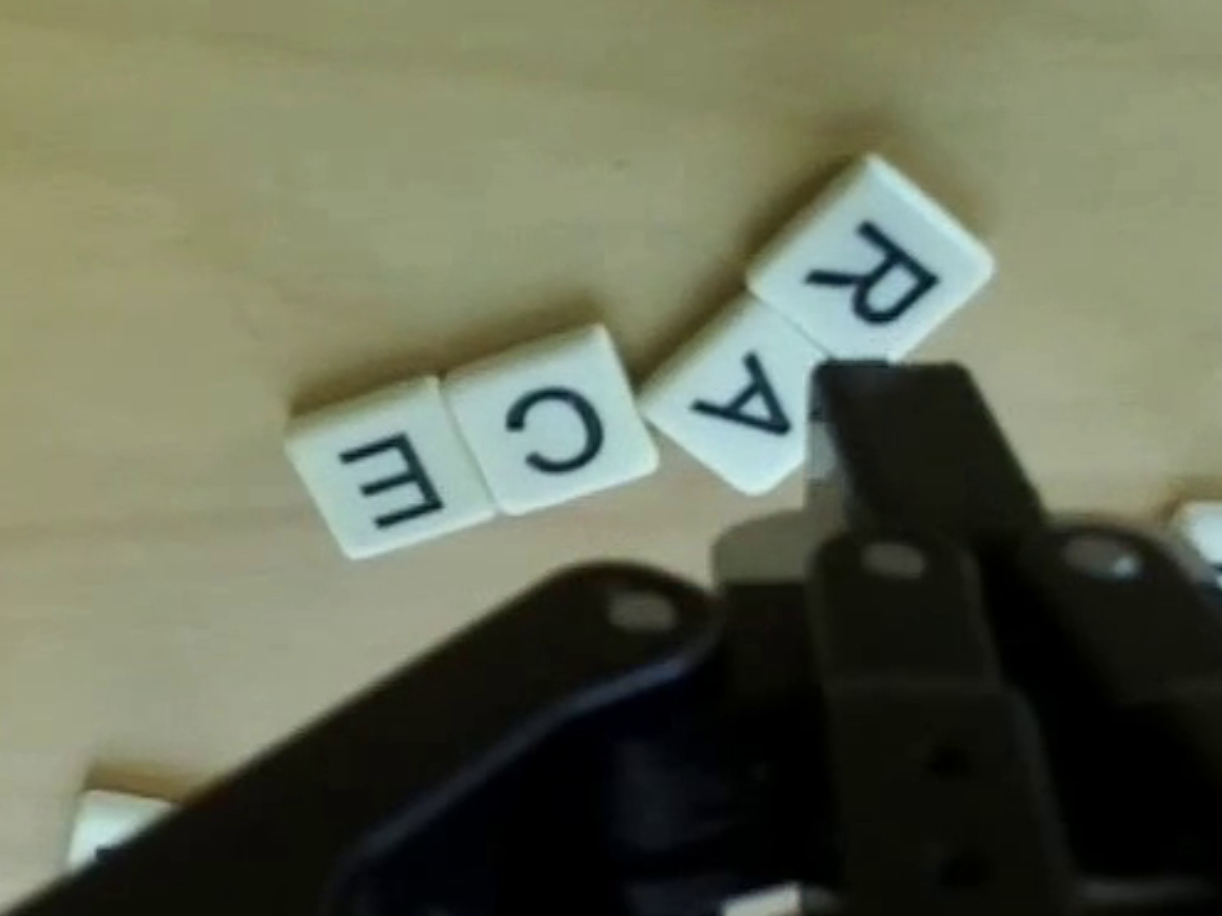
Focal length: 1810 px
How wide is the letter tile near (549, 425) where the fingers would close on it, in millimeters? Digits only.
19
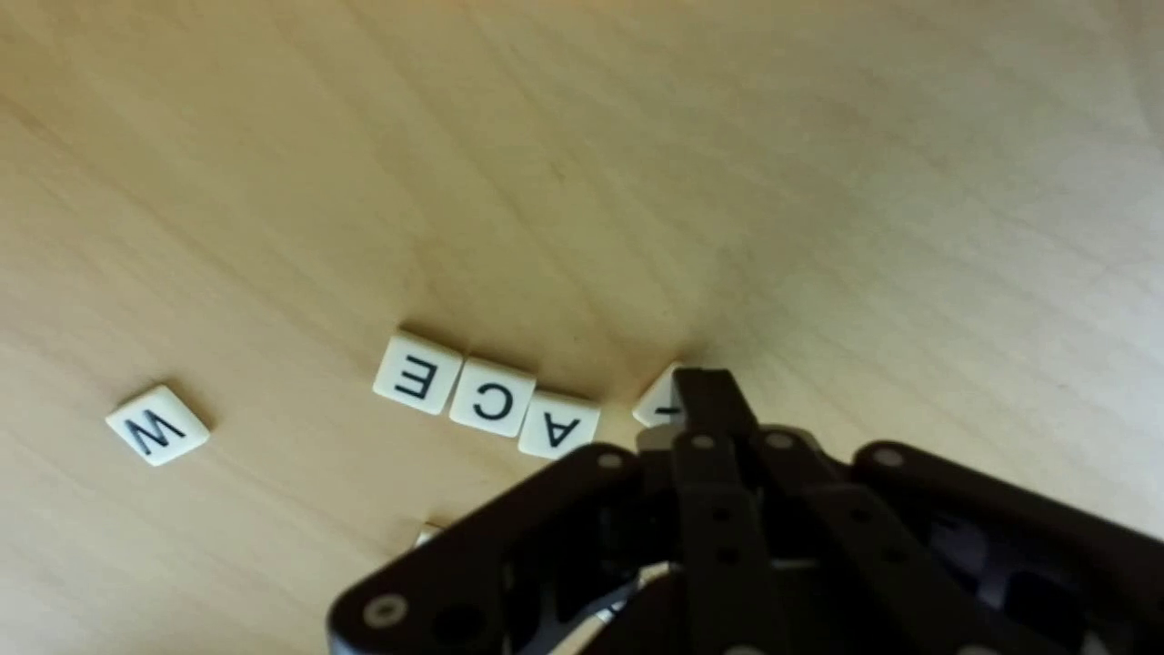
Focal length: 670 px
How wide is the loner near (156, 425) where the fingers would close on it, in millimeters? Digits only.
19
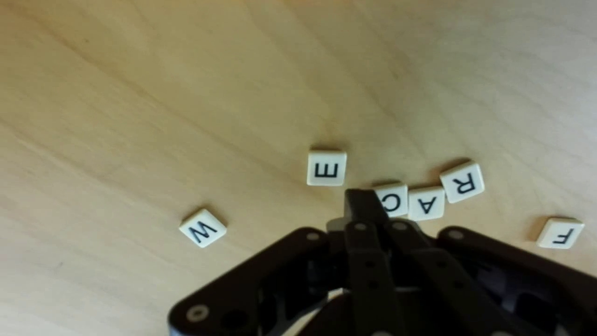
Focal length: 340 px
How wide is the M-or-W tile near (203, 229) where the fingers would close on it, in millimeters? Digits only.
19
